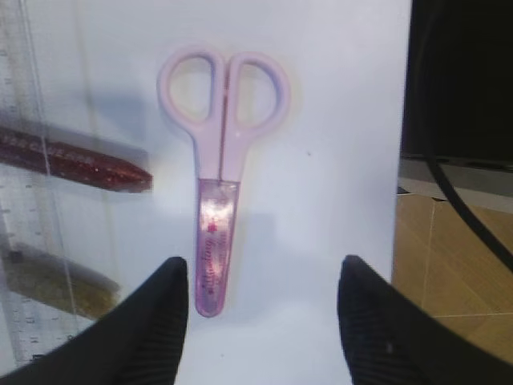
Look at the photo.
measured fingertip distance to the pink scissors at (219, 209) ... 59 mm
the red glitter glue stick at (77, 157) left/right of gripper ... Left
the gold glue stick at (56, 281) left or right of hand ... Left
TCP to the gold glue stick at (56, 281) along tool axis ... 45 mm
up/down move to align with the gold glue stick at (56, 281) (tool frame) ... Down: 31 mm
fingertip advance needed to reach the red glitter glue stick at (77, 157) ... 49 mm
